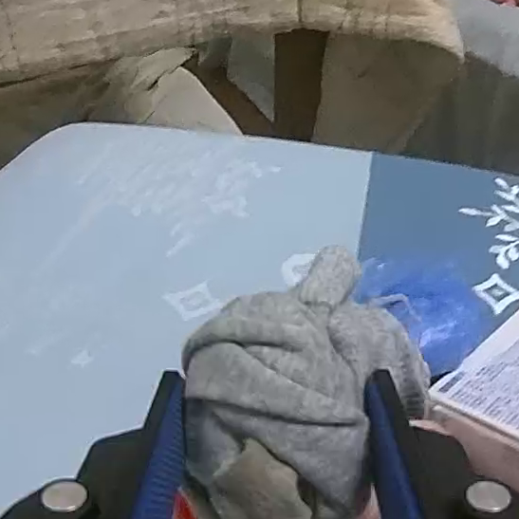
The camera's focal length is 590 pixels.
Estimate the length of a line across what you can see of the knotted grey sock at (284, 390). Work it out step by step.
Physical size ≈ 4.9 cm
Edge pixels: (231, 300), (356, 512)
Size in pixels = sqrt((356 - 231)^2 + (512 - 300)^2) = 246 px
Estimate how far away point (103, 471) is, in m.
0.08
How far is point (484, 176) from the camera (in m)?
0.41
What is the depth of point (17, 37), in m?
0.50
